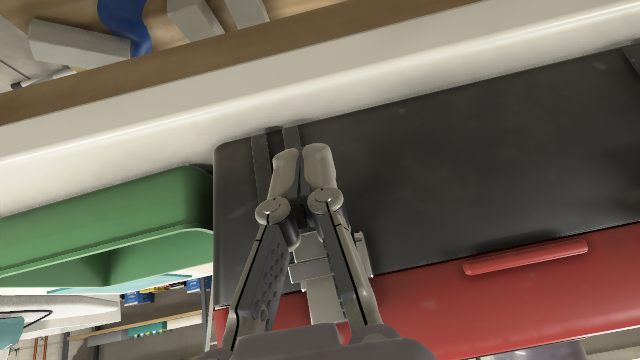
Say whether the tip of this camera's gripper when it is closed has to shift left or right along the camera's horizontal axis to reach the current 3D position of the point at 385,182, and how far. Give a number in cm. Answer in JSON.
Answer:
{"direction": "right", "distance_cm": 5.2}

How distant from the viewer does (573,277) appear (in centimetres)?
18.5

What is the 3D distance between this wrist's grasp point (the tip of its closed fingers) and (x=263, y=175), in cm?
10.8

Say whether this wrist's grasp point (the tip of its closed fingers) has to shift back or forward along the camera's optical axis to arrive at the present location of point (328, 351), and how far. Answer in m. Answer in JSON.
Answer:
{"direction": "back", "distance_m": 0.074}

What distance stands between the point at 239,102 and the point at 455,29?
150 mm

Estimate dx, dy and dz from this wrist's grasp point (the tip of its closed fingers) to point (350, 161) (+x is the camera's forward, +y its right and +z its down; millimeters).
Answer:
(103, 28, -14)

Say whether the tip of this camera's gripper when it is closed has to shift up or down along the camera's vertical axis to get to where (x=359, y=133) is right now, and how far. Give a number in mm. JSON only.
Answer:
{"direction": "up", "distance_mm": 35}

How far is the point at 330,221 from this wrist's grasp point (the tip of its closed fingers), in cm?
3.7

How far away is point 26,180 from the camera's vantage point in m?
0.26

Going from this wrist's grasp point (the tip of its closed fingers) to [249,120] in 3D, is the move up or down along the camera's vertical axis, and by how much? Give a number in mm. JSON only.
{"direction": "up", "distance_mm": 45}

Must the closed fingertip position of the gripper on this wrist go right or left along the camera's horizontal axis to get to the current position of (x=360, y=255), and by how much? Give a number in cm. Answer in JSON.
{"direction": "right", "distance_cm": 3.2}

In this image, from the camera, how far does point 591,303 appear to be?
7.11 inches

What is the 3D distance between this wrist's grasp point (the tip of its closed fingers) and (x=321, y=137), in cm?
11.9

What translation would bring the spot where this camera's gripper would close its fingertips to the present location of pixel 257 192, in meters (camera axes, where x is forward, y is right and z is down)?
(0.099, -0.038, 0.008)

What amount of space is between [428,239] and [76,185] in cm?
29.3

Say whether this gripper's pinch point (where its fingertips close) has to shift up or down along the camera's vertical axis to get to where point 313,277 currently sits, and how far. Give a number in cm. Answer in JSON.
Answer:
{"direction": "down", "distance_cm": 4.5}

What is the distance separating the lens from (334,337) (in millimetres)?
60

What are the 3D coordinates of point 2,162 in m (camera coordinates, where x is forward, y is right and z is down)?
(0.229, -0.228, -0.013)

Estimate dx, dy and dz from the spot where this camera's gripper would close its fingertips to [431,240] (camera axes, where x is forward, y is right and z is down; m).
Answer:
(0.074, 0.077, 0.038)

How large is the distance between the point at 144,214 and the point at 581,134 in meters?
0.33
